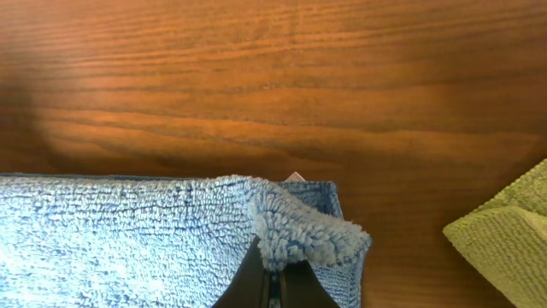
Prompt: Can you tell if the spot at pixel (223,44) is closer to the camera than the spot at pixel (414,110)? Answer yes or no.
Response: No.

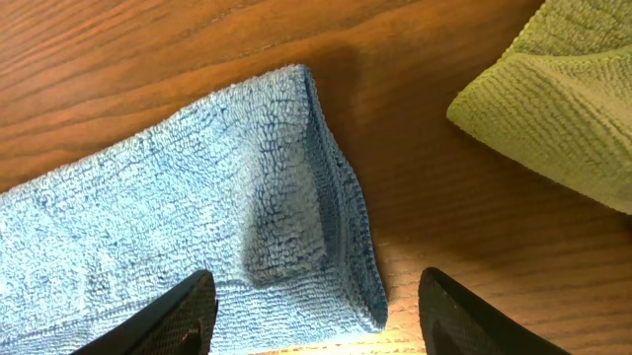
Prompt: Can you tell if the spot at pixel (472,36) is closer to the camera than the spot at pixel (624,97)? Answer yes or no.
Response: No.

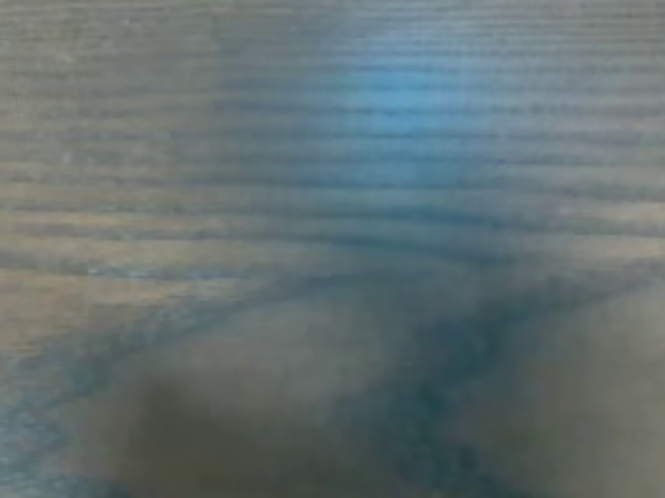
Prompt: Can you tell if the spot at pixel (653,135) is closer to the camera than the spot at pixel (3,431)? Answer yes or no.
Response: No.

